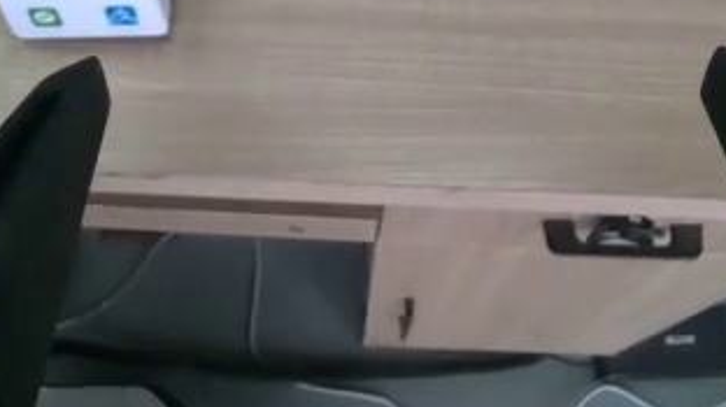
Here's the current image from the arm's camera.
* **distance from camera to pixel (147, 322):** 1056 millimetres
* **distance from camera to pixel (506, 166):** 429 millimetres
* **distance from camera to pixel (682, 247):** 525 millimetres
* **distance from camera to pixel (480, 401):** 1137 millimetres
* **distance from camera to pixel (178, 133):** 422 millimetres
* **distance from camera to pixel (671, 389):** 1148 millimetres
